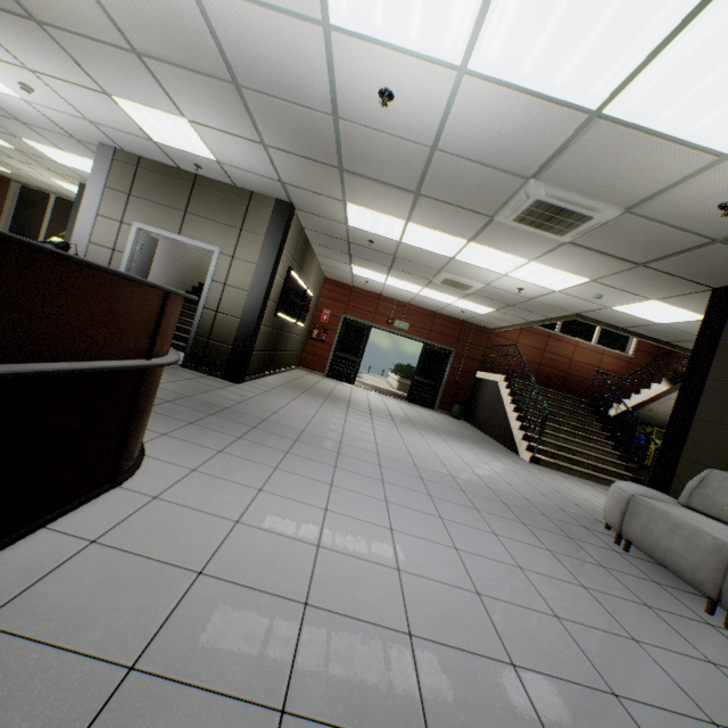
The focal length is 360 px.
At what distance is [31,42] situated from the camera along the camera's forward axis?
12.7ft

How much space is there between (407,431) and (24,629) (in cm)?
608

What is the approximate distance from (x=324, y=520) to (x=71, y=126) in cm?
751

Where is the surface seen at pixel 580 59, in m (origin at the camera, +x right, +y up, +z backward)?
(1.33, 1.87, -2.24)

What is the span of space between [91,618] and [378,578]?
1313 millimetres

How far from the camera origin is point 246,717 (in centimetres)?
112

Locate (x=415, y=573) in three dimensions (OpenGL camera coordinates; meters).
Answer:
(0.31, -1.26, -2.19)

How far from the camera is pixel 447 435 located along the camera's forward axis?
802 cm

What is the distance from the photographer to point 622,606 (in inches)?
102

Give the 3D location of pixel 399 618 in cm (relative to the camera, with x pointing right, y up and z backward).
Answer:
(17, -123, -176)

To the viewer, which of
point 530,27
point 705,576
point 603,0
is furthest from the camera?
point 705,576

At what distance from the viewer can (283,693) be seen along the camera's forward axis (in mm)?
1227

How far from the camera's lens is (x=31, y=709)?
975 millimetres

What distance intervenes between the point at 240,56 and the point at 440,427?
7.78 m

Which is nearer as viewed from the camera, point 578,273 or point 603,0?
point 603,0

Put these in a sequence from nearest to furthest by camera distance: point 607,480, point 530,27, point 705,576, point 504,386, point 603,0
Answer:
point 603,0 → point 530,27 → point 705,576 → point 607,480 → point 504,386

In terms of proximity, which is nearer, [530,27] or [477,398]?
[530,27]

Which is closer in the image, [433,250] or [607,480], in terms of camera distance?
[433,250]

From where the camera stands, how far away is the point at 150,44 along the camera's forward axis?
333 centimetres

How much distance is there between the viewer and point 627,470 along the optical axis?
8367mm

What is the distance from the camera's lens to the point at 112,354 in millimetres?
1752

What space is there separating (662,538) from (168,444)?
177 inches

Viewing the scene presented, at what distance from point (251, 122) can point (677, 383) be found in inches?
406
